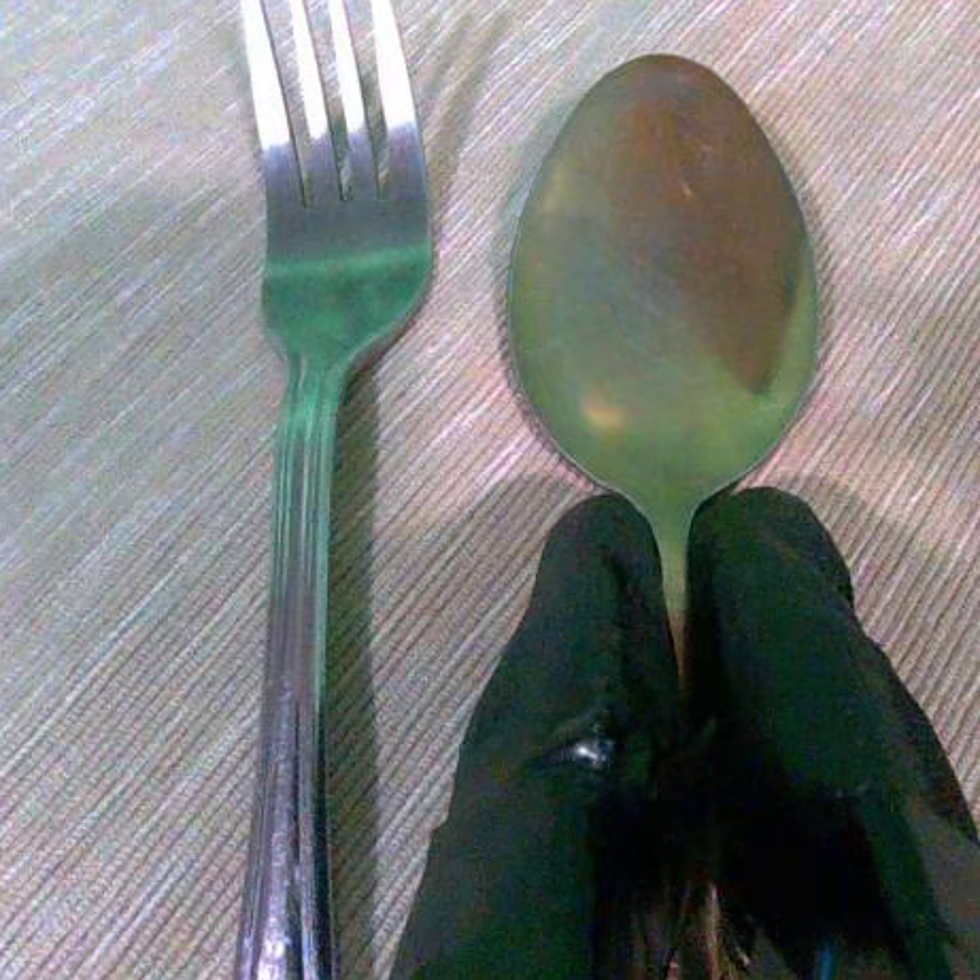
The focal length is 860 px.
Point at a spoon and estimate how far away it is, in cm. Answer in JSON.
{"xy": [664, 281], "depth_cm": 10.9}
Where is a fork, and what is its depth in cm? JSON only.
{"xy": [311, 385], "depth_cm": 11.1}
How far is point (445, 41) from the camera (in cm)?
14.6
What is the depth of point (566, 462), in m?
0.109
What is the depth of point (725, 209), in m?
0.115
